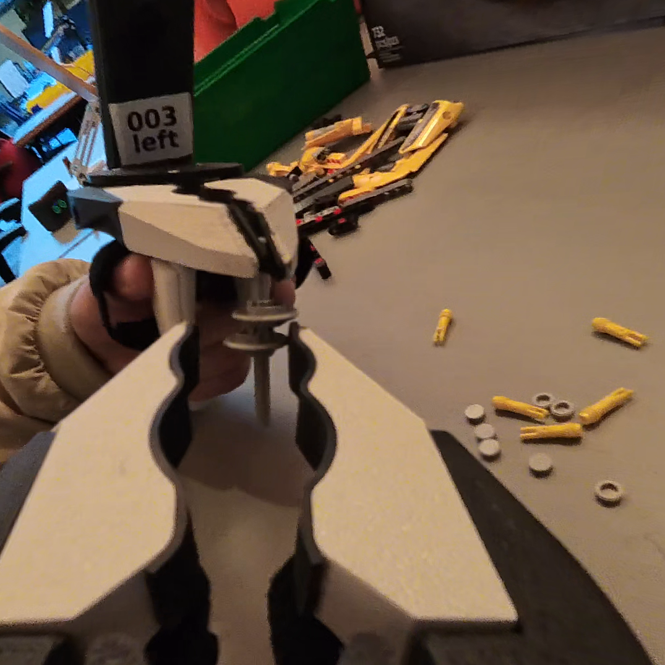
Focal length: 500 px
Operator: How far into the scene is the green bin at (x=280, y=71), counting from the camera?
(A) 227.2 cm
(B) 452.4 cm
(C) 114.1 cm
(D) 57.3 cm
Robot: D
Operator: Is the half-built yellow assembly at (x=370, y=154) further away from the camera than the grey axle at (x=262, y=367)?
(A) No
(B) Yes
Robot: B
Operator: How far back from the lens is the spot at (x=167, y=656)?
(A) 19.3 cm
(B) 11.4 cm
Robot: A
Operator: Estimate how far from the lens the spot at (x=64, y=219) is.
(A) 236.4 cm
(B) 144.1 cm
(C) 87.9 cm
Robot: C
Operator: how far away is the grey table at (x=620, y=206) from the camera in this shot
(A) 29.4 cm
(B) 14.7 cm
(C) 116.7 cm
(D) 58.6 cm
Robot: A
Operator: Report the depth value at the spot at (x=583, y=554).
(A) 133.9 cm
(B) 17.4 cm
(C) 34.4 cm
(D) 67.9 cm
Robot: B
Operator: How far does the camera sit from the spot at (x=500, y=458)?
(A) 3.2 cm
(B) 11.2 cm
(C) 21.1 cm
(D) 6.0 cm
Robot: C
